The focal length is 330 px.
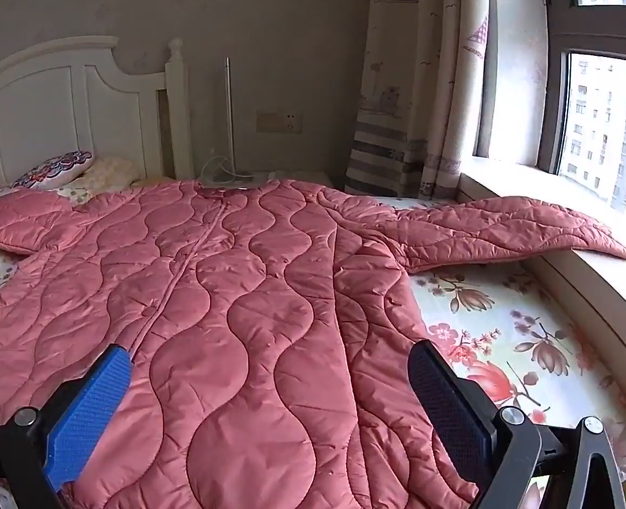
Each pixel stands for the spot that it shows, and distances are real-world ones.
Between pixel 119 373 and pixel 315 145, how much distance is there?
4.256 feet

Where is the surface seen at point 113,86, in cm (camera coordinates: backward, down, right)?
(-104.5, -69.0, -78.5)

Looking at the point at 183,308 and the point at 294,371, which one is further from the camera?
the point at 183,308

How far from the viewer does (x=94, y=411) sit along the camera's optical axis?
7.2cm

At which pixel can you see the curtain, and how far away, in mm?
(419, 61), 707 mm

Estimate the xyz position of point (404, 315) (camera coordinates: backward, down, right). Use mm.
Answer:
(-299, 56, 86)

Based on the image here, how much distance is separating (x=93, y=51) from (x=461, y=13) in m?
1.322

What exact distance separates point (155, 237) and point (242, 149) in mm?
921

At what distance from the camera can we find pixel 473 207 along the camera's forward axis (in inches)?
19.49

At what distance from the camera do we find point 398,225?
1.540ft

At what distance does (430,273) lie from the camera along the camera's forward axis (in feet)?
1.408

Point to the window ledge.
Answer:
[618, 297]

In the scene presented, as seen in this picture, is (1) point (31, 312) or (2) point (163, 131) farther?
(2) point (163, 131)

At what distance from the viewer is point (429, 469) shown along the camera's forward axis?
0.576ft

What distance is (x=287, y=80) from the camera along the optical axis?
1167 millimetres

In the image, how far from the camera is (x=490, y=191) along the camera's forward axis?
0.557 m

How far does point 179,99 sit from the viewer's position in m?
1.110

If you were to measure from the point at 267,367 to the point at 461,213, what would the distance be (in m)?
0.390

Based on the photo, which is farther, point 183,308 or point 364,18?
point 364,18
